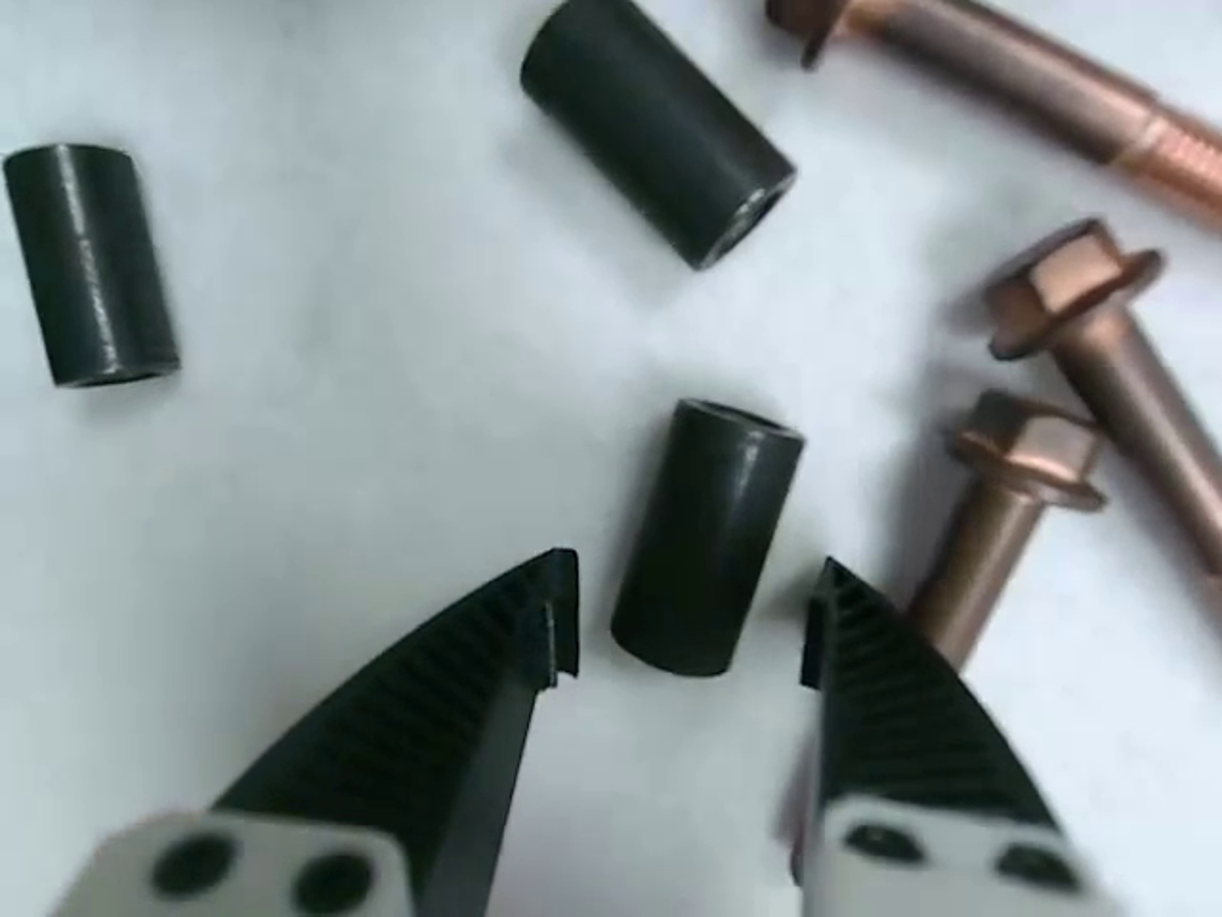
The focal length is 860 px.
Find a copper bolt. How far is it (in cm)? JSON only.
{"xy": [1033, 453], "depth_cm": 11.0}
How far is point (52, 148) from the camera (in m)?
0.125
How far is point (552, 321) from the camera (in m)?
0.125
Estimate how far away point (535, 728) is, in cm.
13.4
